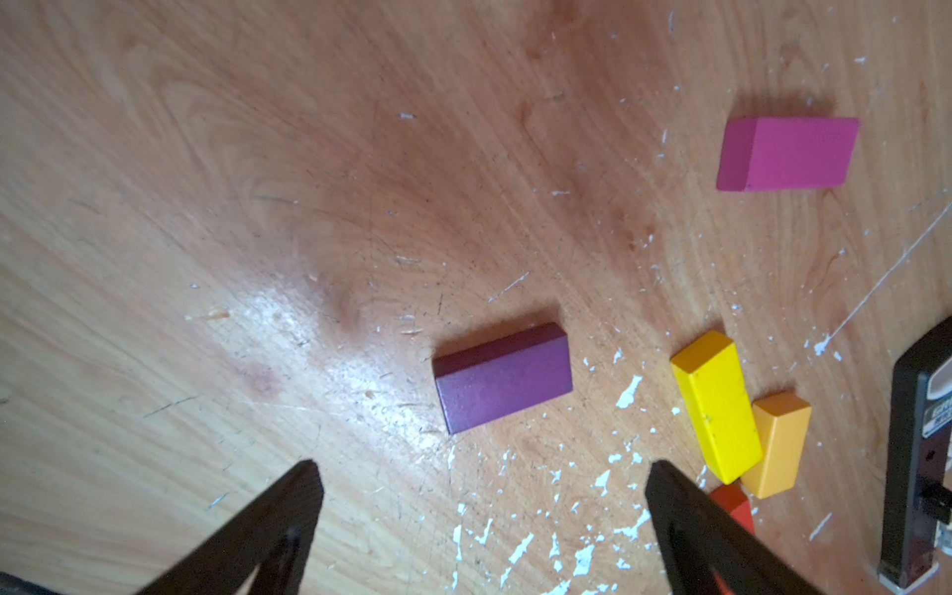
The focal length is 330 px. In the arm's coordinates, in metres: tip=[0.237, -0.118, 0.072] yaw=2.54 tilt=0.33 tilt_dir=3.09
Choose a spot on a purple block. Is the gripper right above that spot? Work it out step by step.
Purple block: pixel (505, 378)
Spot straight below the gripper: (451, 389)
Error right in the picture ≈ 0.022 m
Error up in the picture ≈ 0.001 m
Picture right, in the arm's axes = (cos(yaw), sin(yaw)) = (cos(2.54), sin(2.54)) = (-0.824, 0.566)
Picture up, in the arm's axes = (-sin(yaw), cos(yaw)) = (-0.566, -0.824)
Move = error right · picture right + error up · picture up = 0.022 · (-0.824, 0.566) + 0.001 · (-0.566, -0.824) = (-0.019, 0.012) m
Goal = tip + move = (0.237, -0.118) + (-0.019, 0.012) = (0.218, -0.106) m
Length of the move = √((-0.019)² + 0.012²) = 0.022 m
Lined up (within 0.02 m)? 0.022 ≥ 0.02, so no
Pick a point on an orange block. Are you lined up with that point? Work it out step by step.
Orange block: pixel (778, 446)
Spot straight below the gripper: (451, 389)
Error right in the picture ≈ 0.198 m
Error up in the picture ≈ -0.071 m
Picture right, in the arm's axes = (cos(yaw), sin(yaw)) = (cos(2.54), sin(2.54)) = (-0.824, 0.566)
Picture up, in the arm's axes = (-sin(yaw), cos(yaw)) = (-0.566, -0.824)
Move = error right · picture right + error up · picture up = 0.198 · (-0.824, 0.566) + (-0.071) · (-0.566, -0.824) = (-0.123, 0.171) m
Goal = tip + move = (0.237, -0.118) + (-0.123, 0.171) = (0.114, 0.053) m
Length of the move = √((-0.123)² + 0.171²) = 0.211 m
Lined up (within 0.02 m)? 0.211 ≥ 0.02, so no
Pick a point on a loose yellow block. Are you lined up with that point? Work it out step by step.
Loose yellow block: pixel (716, 406)
Spot straight below the gripper: (451, 389)
Error right in the picture ≈ 0.142 m
Error up in the picture ≈ -0.034 m
Picture right, in the arm's axes = (cos(yaw), sin(yaw)) = (cos(2.54), sin(2.54)) = (-0.824, 0.566)
Picture up, in the arm's axes = (-sin(yaw), cos(yaw)) = (-0.566, -0.824)
Move = error right · picture right + error up · picture up = 0.142 · (-0.824, 0.566) + (-0.034) · (-0.566, -0.824) = (-0.098, 0.108) m
Goal = tip + move = (0.237, -0.118) + (-0.098, 0.108) = (0.139, -0.010) m
Length of the move = √((-0.098)² + 0.108²) = 0.146 m
Lined up (within 0.02 m)? 0.146 ≥ 0.02, so no
